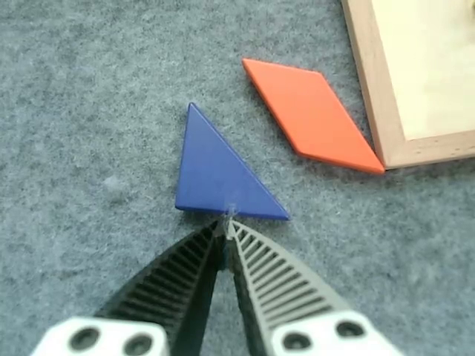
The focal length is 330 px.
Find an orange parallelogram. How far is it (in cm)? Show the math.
Pixel: (312, 115)
Endpoints: (285, 134), (338, 99)
Apparent size = √((338 − 285)² + (134 − 99)²) = 64 px
Physical size ≈ 2.5 cm
Depth = focal length × physical size / apparent size = 330 × 2.5 / 64 = 12.9 cm
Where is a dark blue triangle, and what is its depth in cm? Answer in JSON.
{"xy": [219, 178], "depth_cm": 13.3}
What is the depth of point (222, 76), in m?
0.151
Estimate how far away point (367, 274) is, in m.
0.131
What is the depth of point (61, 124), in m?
0.155
